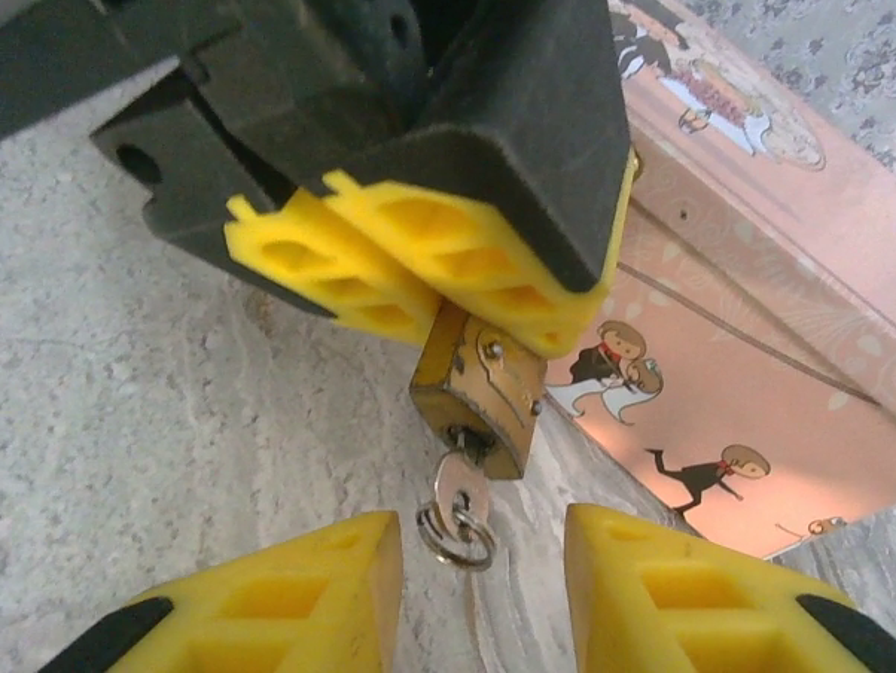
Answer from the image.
Estimate depth: the box at (759, 368). Answer in a sentence.
The z-distance from the camera to the box at (759, 368) is 0.150 m.
Checking alignment with the box at (759, 368): does the arm go left or right? Answer in a sentence.
With the gripper as reference, the box at (759, 368) sits to the right.
